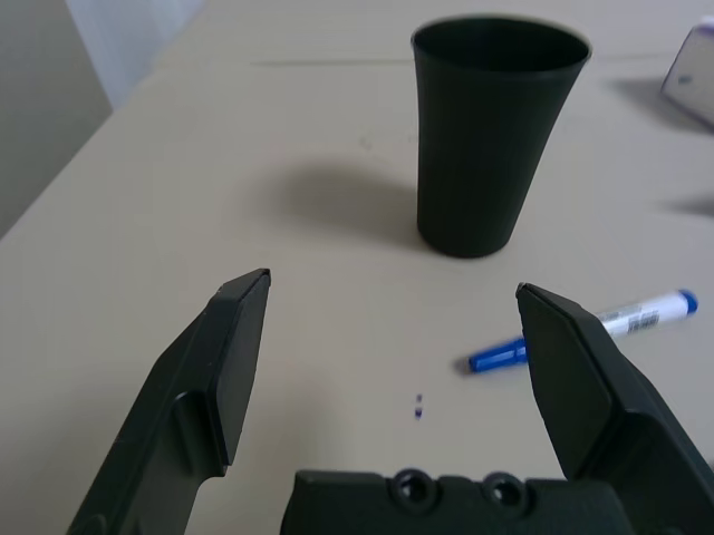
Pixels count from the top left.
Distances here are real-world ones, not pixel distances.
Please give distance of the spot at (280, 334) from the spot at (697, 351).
23.7 centimeters

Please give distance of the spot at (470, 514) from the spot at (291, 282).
25.8 centimeters

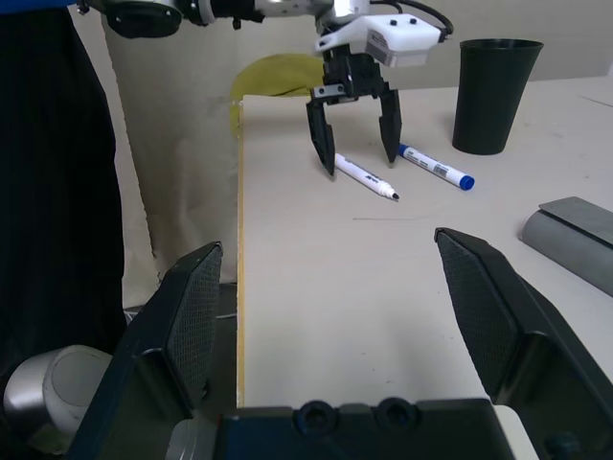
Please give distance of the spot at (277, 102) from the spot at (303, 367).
57.4 centimeters

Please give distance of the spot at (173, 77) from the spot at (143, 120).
16.6 centimeters

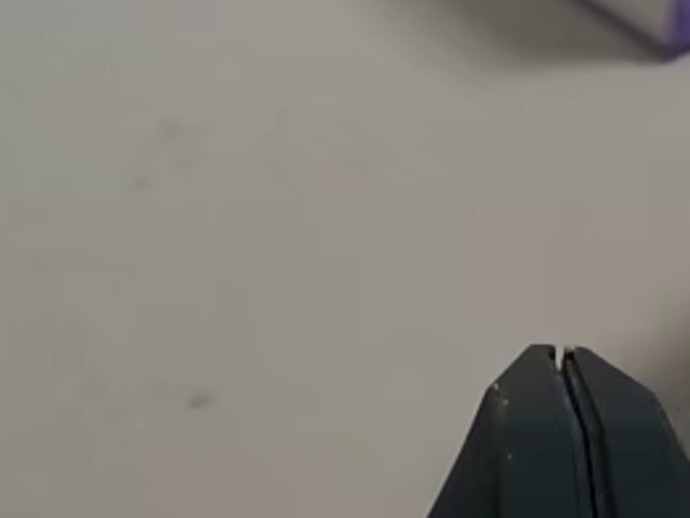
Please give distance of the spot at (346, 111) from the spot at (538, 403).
16.7 centimeters

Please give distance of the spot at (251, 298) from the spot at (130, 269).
3.1 centimeters

